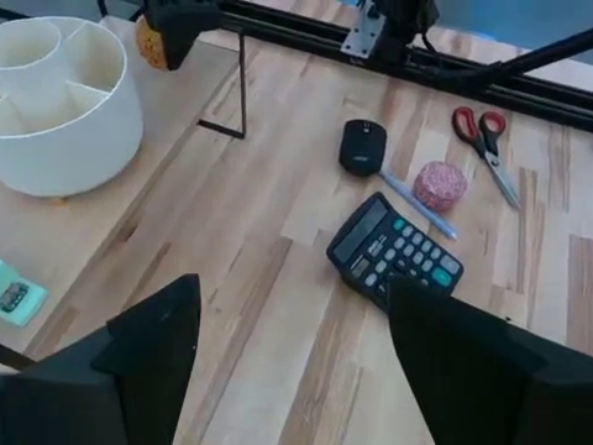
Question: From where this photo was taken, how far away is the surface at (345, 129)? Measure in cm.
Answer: 61.3 centimetres.

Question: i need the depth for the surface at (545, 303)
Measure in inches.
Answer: 20.6 inches.

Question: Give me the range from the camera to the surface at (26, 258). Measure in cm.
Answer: 30.4 centimetres.

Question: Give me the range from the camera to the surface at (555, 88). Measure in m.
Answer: 0.735 metres.

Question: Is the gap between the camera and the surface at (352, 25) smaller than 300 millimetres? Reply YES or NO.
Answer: NO.

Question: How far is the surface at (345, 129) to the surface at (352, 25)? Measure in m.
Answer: 0.275 metres.

